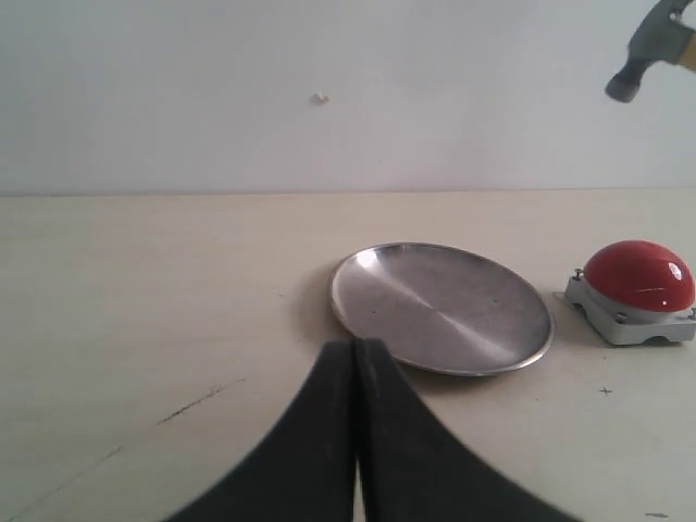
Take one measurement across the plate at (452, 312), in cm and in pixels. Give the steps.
Actual size ≈ 19.8 cm
Opposite edges: (331, 279), (552, 339)
Size in pixels = sqrt((552 - 331)^2 + (339 - 279)^2) = 229 px
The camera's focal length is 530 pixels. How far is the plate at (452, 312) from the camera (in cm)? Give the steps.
Depth = focal length * actual size / size in pixels = 530 * 19.8 / 229 = 45.8 cm
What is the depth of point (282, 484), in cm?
6.6
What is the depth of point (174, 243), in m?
0.570
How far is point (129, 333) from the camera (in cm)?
43.5
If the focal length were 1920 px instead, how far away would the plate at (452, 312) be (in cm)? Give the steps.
Depth = focal length * actual size / size in pixels = 1920 * 19.8 / 229 = 166.0 cm
